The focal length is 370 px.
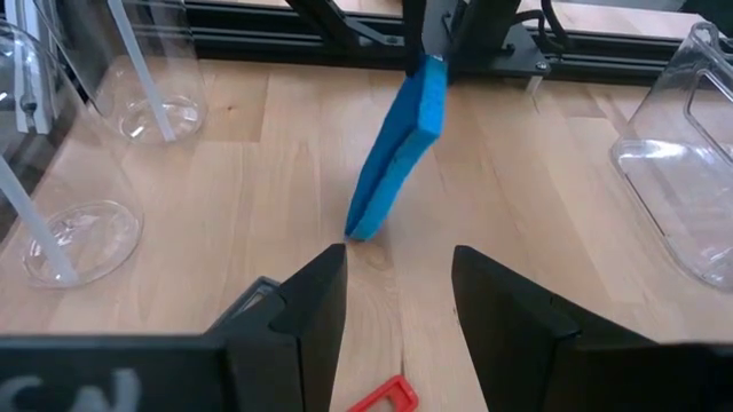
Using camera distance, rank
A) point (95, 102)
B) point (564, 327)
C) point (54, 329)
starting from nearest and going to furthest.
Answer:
point (564, 327), point (54, 329), point (95, 102)

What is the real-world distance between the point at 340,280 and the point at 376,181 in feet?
0.40

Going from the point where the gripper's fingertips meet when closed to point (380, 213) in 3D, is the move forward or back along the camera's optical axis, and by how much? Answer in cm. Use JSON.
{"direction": "forward", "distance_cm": 10.9}

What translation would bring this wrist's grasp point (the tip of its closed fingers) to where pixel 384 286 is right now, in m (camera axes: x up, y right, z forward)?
(-0.031, 0.001, 0.119)

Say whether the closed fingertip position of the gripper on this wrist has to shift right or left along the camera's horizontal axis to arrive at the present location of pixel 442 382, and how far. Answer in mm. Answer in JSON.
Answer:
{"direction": "right", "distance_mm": 31}

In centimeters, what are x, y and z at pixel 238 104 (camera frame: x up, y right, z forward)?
(8.6, -10.7, 31.2)

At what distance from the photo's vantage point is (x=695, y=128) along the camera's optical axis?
9.91 inches

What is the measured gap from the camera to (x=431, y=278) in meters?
0.23

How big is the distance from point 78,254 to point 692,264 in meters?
0.41

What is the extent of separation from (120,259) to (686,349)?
0.25 meters

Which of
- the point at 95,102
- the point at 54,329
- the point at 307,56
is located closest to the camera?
the point at 54,329

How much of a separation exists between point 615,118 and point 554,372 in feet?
1.28

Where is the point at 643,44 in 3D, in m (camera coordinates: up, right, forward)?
(0.185, 0.318, 0.419)

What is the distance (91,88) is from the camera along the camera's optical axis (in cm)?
23.8

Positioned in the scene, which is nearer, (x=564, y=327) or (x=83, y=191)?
(x=564, y=327)

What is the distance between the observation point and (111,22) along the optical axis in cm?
21.0

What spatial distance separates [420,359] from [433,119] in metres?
0.13

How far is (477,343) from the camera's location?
3.48 inches

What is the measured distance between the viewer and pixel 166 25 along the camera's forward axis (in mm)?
228

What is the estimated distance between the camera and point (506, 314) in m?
0.07

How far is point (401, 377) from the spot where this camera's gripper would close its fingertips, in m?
0.11

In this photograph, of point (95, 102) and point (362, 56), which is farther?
point (362, 56)

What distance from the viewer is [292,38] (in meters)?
0.35

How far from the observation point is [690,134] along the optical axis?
25.7 centimetres

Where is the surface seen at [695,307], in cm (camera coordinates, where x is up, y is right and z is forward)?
(-6.7, 21.9, 24.4)

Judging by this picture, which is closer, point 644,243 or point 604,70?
point 644,243

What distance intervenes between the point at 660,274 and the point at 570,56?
0.26m
